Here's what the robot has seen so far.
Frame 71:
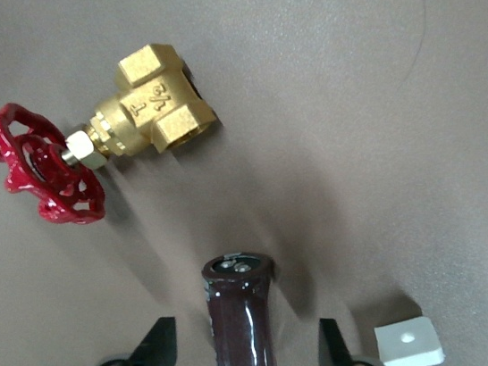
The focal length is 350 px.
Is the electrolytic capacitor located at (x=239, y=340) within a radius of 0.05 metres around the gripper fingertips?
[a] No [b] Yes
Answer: [b]
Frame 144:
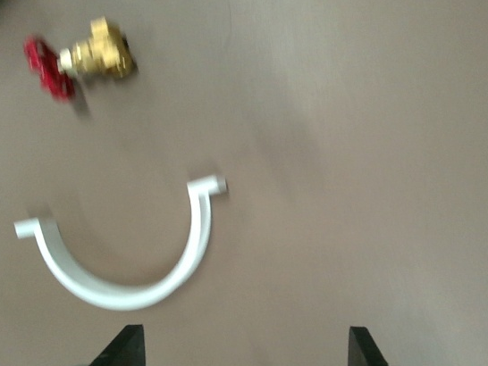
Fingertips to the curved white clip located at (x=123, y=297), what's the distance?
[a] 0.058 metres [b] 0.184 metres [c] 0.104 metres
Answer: [b]
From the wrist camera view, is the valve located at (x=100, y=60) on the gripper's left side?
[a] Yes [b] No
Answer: [a]
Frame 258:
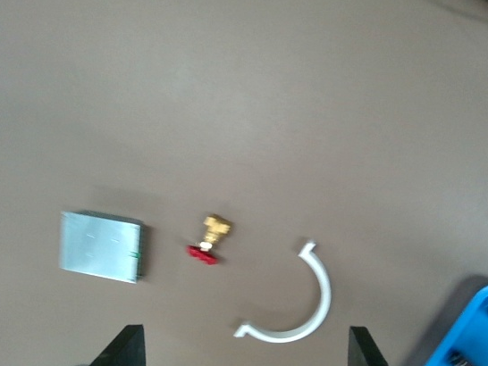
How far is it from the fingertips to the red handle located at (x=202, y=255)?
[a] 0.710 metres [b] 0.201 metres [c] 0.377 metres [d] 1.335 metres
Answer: [c]
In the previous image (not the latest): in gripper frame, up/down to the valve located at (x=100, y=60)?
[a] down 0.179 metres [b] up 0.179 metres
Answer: [b]
